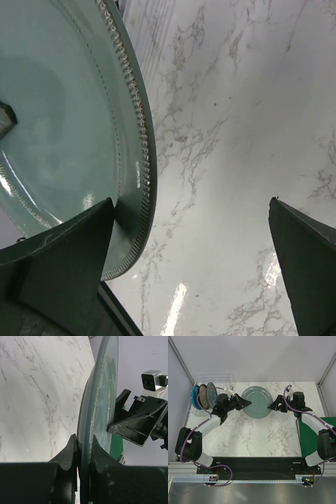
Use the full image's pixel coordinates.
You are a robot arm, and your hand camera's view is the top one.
Operator: gap between jaw tips and the plate located at (56,104) (inches)? Return JSON.
Robot: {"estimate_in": 4}
